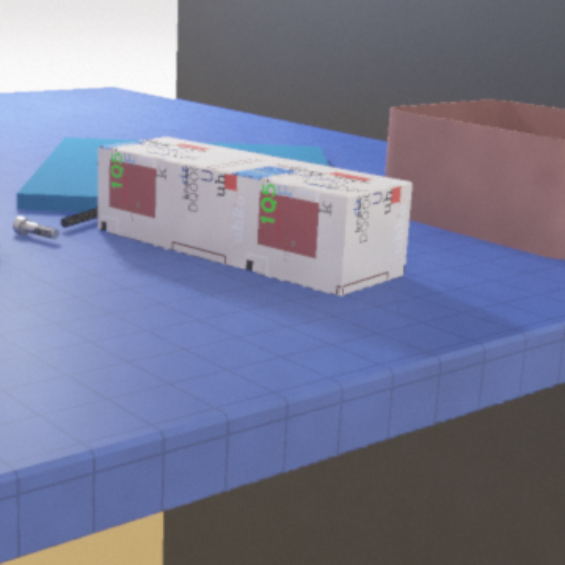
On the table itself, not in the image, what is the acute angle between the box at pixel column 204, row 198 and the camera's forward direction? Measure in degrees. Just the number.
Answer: 52
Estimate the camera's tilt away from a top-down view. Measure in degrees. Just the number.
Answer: 74
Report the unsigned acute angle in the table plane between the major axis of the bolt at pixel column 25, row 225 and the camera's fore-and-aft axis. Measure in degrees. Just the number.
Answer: 56
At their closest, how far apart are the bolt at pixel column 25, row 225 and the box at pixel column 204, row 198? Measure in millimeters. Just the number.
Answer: 33
